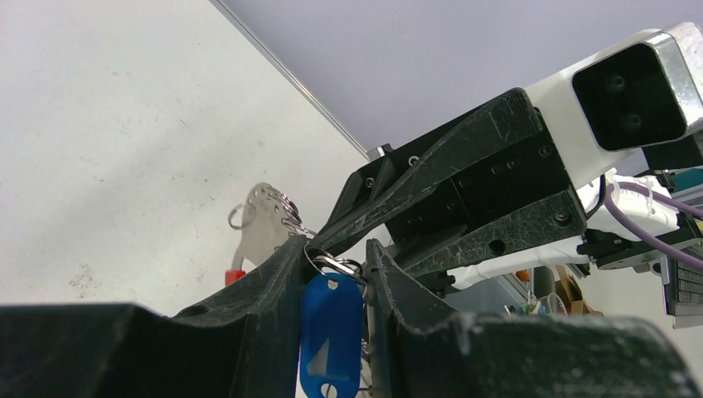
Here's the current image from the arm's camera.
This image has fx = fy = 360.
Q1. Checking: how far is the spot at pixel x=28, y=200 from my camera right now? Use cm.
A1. ~39 centimetres

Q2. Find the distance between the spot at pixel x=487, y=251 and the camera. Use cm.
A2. ~17 centimetres

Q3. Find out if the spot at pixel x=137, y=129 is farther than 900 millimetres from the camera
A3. No

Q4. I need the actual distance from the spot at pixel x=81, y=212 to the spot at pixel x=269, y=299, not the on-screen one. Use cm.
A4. ~45 centimetres

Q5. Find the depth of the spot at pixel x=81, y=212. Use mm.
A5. ~418 millimetres

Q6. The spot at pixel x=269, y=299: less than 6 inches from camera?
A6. Yes

